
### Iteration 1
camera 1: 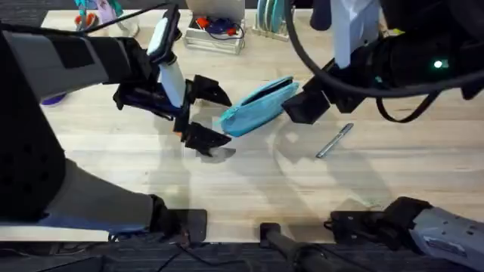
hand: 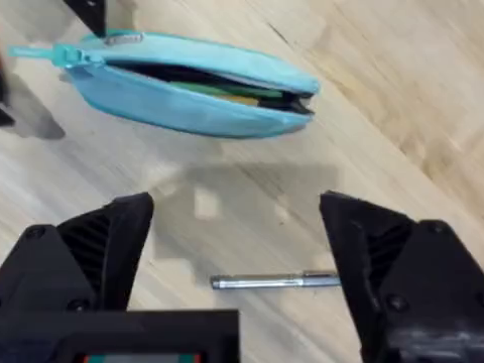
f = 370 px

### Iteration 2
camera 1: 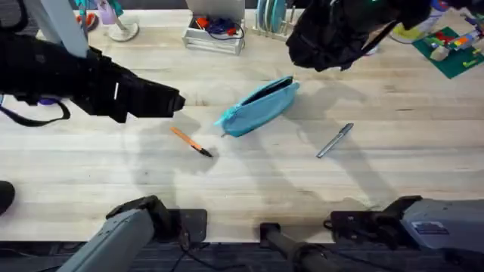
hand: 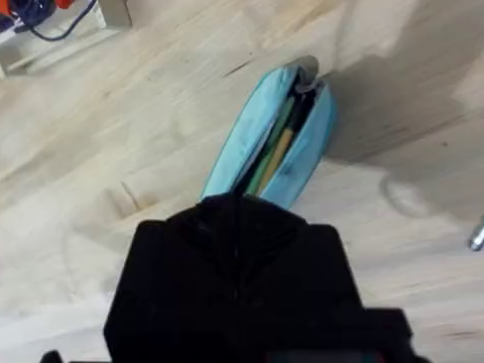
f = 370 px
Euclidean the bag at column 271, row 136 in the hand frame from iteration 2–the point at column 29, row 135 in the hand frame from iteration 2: 385mm
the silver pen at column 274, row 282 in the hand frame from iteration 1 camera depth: 403mm
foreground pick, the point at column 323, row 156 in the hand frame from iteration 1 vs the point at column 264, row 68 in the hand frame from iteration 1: The point at column 264, row 68 in the hand frame from iteration 1
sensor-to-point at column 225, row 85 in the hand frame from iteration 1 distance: 334mm
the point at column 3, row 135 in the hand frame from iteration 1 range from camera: 366mm
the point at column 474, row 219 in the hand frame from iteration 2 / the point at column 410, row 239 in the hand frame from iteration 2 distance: 57mm
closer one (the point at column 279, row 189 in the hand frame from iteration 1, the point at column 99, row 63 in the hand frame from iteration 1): The point at column 99, row 63 in the hand frame from iteration 1
